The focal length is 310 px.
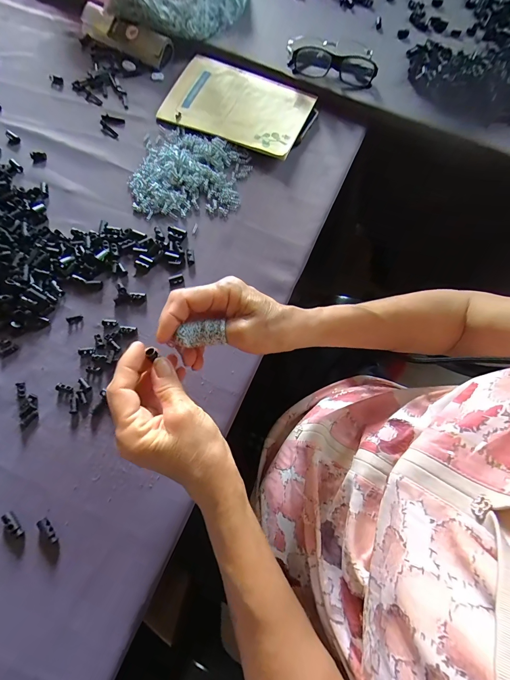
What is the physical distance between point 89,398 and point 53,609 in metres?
0.180

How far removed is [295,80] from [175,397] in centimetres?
54.2

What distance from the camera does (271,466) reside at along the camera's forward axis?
0.359 meters

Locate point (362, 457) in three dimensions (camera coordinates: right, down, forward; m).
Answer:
(0.092, 0.101, 0.262)

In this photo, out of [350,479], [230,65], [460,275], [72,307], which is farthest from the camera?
[460,275]

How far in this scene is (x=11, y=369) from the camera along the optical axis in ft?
1.087

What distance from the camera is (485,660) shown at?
0.456 ft

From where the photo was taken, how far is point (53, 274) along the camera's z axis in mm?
363

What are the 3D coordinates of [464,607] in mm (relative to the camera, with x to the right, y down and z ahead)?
(108, 137, 157)

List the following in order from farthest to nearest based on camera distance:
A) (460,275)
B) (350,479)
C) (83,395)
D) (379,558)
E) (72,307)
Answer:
(460,275) → (72,307) → (83,395) → (350,479) → (379,558)

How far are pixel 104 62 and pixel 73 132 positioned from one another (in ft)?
0.493

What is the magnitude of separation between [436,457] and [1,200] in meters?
0.539

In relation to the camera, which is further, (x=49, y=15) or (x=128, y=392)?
(x=49, y=15)

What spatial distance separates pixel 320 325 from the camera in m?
0.272

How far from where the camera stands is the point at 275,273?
38.7cm

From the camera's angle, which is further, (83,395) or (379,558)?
(83,395)

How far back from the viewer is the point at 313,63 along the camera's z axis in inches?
18.67

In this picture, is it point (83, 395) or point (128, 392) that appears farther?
point (83, 395)

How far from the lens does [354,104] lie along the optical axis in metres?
0.481

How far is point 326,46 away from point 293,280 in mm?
404

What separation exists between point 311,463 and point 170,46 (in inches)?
25.88

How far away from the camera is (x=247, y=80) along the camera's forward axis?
480mm

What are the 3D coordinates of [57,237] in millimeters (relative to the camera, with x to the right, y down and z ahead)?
(-247, -128, 382)
